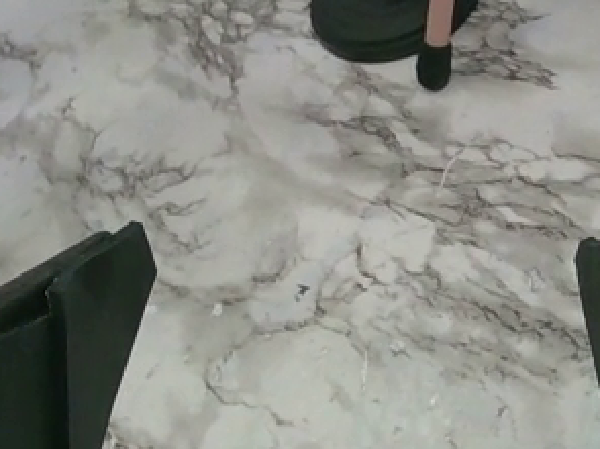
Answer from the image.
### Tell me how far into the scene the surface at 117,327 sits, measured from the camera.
Approx. 14.4 cm

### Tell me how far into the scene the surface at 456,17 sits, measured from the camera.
Approx. 46.1 cm

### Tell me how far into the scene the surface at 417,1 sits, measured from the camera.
Approx. 46.5 cm

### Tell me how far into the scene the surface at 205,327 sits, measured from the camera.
Approx. 41.6 cm

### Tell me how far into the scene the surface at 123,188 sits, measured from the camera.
Approx. 50.1 cm

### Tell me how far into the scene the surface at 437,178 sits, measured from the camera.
Approx. 40.7 cm

